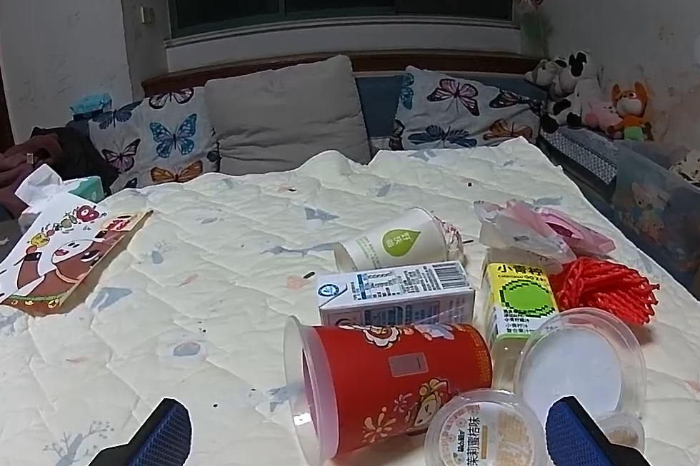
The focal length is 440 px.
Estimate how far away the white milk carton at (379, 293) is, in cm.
29.7
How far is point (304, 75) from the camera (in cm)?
156.9
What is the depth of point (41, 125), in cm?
166.6
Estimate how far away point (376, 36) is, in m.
2.175
